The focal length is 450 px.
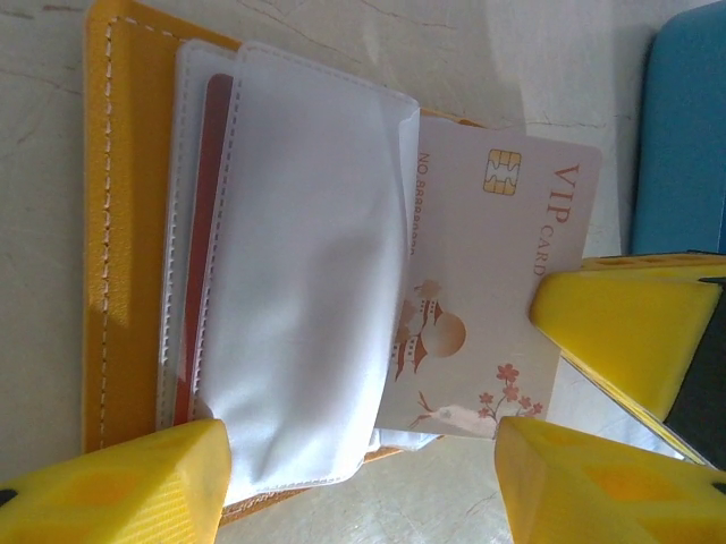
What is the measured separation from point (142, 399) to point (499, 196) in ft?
0.317

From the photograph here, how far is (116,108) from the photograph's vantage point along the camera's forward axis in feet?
0.251

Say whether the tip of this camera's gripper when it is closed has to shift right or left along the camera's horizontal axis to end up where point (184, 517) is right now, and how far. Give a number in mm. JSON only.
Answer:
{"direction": "left", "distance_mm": 29}

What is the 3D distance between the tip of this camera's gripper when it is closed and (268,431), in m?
0.020

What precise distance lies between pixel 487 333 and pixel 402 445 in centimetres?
4.3

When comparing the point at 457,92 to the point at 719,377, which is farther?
the point at 457,92

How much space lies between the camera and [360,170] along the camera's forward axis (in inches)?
3.72

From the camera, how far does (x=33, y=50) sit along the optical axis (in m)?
0.071

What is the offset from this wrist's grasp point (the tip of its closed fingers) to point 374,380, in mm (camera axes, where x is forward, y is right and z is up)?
(11, 3, 10)

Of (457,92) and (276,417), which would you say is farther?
(457,92)

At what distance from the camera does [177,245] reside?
8.5 cm

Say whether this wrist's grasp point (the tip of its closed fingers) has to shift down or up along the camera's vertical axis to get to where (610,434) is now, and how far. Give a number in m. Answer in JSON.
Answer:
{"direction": "down", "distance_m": 0.071}

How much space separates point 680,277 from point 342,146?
90 millimetres

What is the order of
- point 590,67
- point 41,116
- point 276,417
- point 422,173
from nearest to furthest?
1. point 41,116
2. point 276,417
3. point 422,173
4. point 590,67

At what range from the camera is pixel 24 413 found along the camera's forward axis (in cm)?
7.6

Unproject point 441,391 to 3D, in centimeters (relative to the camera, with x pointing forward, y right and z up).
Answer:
(12.6, 2.4, -3.4)

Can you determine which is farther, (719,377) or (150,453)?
(719,377)

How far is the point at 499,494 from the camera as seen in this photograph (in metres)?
0.198

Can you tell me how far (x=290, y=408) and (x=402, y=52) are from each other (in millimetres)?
100

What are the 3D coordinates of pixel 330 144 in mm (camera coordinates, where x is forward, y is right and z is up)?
(90, -5, 26)

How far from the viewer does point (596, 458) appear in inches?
2.79

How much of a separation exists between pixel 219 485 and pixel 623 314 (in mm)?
101

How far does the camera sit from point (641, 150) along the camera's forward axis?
0.255 meters

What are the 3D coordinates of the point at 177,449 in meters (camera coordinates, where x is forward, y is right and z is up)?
(0.075, -0.030, -0.030)

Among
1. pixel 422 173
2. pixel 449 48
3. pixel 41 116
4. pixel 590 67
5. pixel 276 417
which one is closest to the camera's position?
pixel 41 116

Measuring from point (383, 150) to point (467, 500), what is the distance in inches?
5.91

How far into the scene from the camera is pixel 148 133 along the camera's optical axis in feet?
0.262
